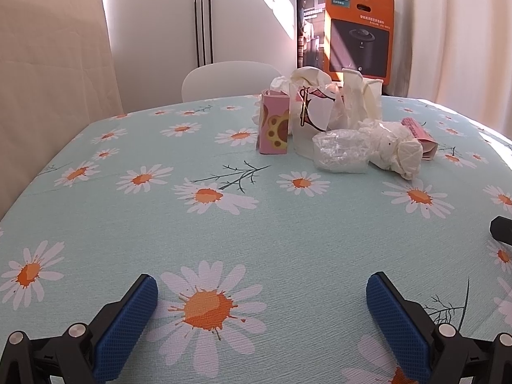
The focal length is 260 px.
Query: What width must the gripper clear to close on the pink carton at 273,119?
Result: Approx. 3 centimetres
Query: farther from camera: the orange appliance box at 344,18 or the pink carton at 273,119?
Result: The orange appliance box
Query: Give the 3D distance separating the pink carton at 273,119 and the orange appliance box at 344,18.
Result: Approx. 109 centimetres
